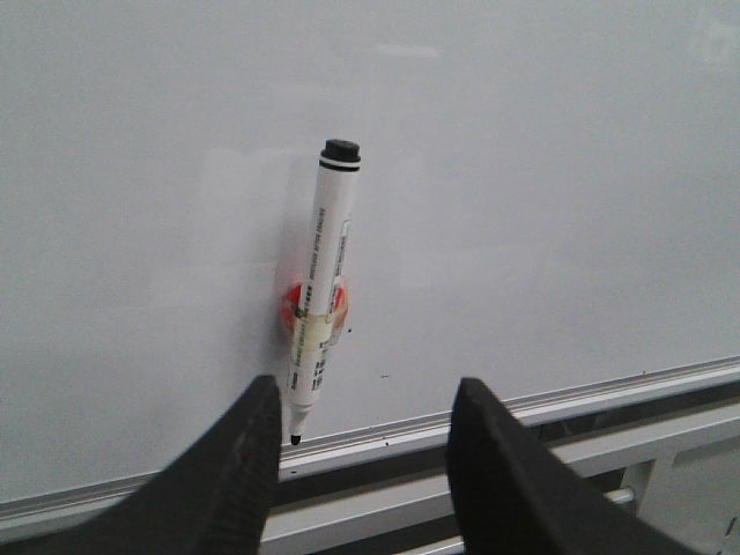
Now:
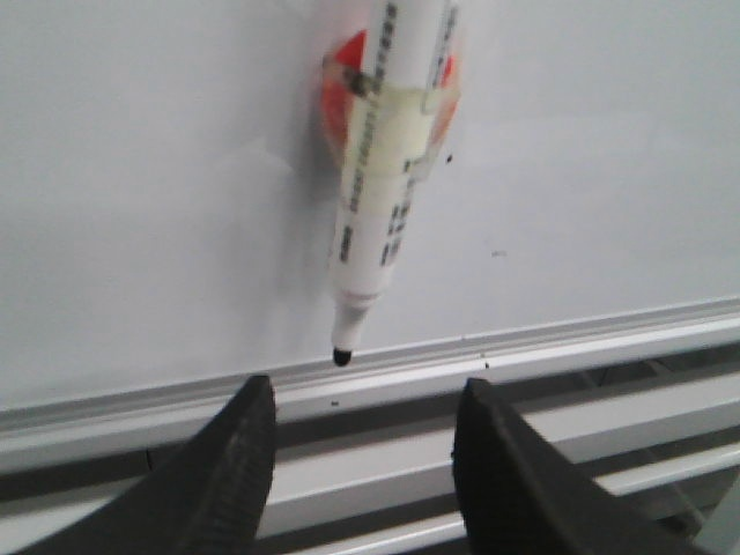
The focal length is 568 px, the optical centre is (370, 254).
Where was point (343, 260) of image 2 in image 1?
[294, 388]
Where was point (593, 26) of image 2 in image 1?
[414, 265]
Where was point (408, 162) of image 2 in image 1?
[321, 343]
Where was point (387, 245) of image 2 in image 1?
[315, 380]
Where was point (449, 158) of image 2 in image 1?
[349, 330]
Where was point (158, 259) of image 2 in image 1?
[196, 394]
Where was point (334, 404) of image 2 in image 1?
[293, 472]
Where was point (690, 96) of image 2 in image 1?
[476, 289]
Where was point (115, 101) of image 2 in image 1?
[183, 322]
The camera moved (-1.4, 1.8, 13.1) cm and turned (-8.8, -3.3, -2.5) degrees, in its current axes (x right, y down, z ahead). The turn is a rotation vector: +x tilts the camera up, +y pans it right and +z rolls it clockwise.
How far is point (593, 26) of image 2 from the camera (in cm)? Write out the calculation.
Match in image 1: (414, 265)
Lens distortion: small
Without the rotation = (414, 265) rotated by (8.8, 3.3, 2.5) degrees = (449, 180)
Parallax in y = 180 - 26 = 154 px
Pixels from centre = 180 - 254 = -74 px
Depth = (focal length * move down - pixels from centre * move ahead) / parallax = (568 * 1.8 - (-74) * 13.1) / 154 = (1022.4 - (-969.4)) / 154 = 1991.8 / 154 = 12.9 cm
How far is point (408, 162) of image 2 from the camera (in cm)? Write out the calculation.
Match in image 1: (321, 343)
Lens distortion: small
Without the rotation = (321, 343) rotated by (8.8, 3.3, 2.5) degrees = (352, 253)
Parallax in y = 253 - 162 = 91 px
Pixels from centre = 253 - 254 = -1 px
Depth = (focal length * move down - pixels from centre * move ahead) / parallax = (568 * 1.8 - (-1) * 13.1) / 91 = (1022.4 - (-13.1)) / 91 = 1035.5 / 91 = 11.4 cm
